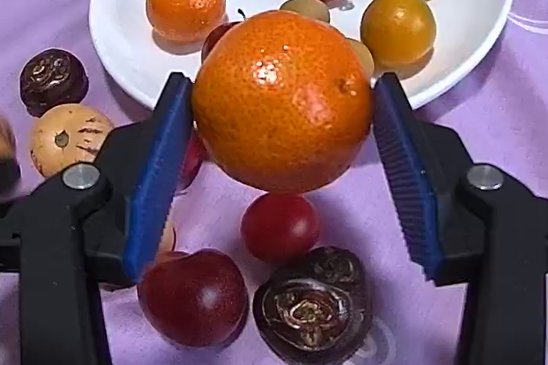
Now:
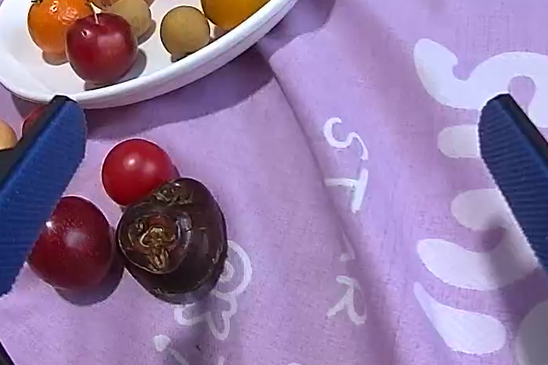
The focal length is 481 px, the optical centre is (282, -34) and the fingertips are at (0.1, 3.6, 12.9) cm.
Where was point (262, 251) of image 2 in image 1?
[407, 331]
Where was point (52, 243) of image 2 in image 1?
[178, 294]
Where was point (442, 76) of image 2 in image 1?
out of view
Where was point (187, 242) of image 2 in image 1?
[347, 324]
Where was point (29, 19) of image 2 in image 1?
out of view
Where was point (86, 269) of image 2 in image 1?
[214, 329]
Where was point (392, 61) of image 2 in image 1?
out of view
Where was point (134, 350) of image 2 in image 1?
out of view
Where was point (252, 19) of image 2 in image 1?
[425, 75]
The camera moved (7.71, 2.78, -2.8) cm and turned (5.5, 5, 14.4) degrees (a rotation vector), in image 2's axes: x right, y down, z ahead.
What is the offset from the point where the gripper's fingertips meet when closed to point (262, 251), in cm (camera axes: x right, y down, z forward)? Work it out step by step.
In image 1: (407, 331)
Lens distortion: too large to triangulate
Estimated depth ≈ 15.9 cm
Right of the camera ≈ -0.8 cm
Down from the camera ≈ 10.8 cm
From the fingertips = (right, down, depth) - fingertips = (-0.8, 10.8, 15.9) - (0.1, 3.6, 12.9) = (-0.9, 7.2, 3.0) cm
Between the fingers? no
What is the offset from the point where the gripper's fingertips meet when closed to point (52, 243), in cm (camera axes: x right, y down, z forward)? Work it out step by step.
In image 1: (178, 294)
Lens distortion: too large to triangulate
Estimated depth ≈ 14.8 cm
Right of the camera ≈ -8.9 cm
Down from the camera ≈ 10.8 cm
From the fingertips = (right, down, depth) - fingertips = (-8.9, 10.8, 14.8) - (0.1, 3.6, 12.9) = (-9.0, 7.2, 1.9) cm
Between the fingers? no
